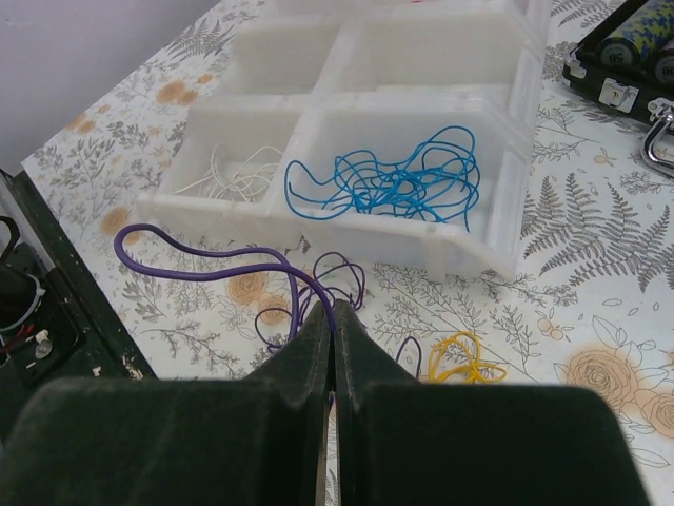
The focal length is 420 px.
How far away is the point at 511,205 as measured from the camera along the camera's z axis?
0.31 m

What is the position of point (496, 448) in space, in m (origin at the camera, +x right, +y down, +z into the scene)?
(0.012, 0.014, 0.030)

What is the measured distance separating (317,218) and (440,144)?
5.08 inches

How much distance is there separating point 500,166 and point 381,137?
0.10m

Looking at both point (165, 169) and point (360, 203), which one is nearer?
point (360, 203)

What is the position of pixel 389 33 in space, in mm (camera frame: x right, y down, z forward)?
(51, -221, 406)

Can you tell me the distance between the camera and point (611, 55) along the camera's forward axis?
0.36 meters

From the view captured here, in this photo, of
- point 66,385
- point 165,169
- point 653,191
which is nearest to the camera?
point 66,385

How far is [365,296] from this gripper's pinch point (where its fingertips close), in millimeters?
202

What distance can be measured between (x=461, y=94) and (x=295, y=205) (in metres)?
0.16

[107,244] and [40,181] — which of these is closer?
[107,244]

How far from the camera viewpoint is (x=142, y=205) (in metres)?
0.37

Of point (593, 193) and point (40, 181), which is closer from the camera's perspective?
point (593, 193)

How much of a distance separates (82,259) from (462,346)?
426 millimetres

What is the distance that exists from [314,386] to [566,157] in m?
0.37

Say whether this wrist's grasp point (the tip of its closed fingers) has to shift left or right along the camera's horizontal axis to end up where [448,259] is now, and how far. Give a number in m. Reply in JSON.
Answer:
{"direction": "right", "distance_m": 0.082}

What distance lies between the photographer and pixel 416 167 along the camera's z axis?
37.4 cm

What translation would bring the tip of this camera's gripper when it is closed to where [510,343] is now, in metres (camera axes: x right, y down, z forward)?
(0.127, 0.043, 0.150)

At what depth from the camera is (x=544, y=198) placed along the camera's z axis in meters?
0.35

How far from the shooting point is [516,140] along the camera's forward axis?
1.069 ft

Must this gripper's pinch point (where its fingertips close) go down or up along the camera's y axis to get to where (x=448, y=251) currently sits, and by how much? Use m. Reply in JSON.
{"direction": "up", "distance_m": 0.023}

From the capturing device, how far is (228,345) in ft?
1.19

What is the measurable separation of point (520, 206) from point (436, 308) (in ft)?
0.33

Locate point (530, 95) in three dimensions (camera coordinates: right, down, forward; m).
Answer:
(0.167, -0.141, 0.356)

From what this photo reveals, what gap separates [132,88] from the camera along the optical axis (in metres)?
0.62

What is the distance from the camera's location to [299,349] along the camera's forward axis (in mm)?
96

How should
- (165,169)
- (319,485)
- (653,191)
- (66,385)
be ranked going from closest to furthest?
(66,385)
(319,485)
(653,191)
(165,169)
